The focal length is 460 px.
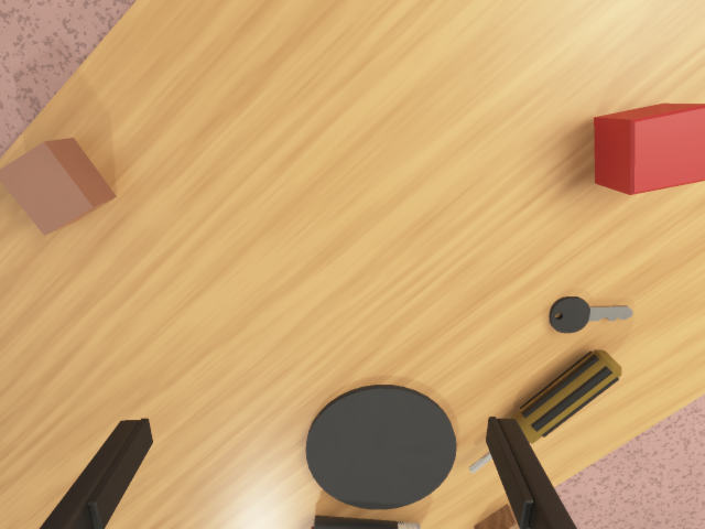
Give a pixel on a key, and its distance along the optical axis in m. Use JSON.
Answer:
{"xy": [583, 314], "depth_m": 0.236}

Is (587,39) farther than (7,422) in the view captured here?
No

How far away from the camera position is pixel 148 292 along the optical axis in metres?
0.232

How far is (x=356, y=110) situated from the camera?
0.204 m

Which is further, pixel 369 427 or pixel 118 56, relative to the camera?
pixel 369 427

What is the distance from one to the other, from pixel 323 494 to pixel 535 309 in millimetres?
168

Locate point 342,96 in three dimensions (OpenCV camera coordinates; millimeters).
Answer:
(-5, -74, 202)

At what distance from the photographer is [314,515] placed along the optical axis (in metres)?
0.284

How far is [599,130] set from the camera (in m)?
0.202

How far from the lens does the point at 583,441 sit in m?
0.268

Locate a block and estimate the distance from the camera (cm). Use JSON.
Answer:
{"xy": [55, 184], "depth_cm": 19.1}

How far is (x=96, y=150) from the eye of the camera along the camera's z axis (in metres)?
0.208

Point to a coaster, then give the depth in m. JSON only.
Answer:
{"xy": [380, 446], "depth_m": 0.262}

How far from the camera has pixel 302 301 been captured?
235 mm

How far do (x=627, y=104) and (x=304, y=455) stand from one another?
0.247 meters

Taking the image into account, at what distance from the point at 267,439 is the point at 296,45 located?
0.208m

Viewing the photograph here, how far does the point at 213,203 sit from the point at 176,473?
0.548ft

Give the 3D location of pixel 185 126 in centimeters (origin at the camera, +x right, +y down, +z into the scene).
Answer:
(-7.5, -6.2, 20.5)

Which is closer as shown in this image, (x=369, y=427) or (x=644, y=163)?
(x=644, y=163)

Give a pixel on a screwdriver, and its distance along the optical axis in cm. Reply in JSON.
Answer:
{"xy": [564, 397], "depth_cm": 23.8}

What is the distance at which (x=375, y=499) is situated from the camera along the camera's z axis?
27.5cm
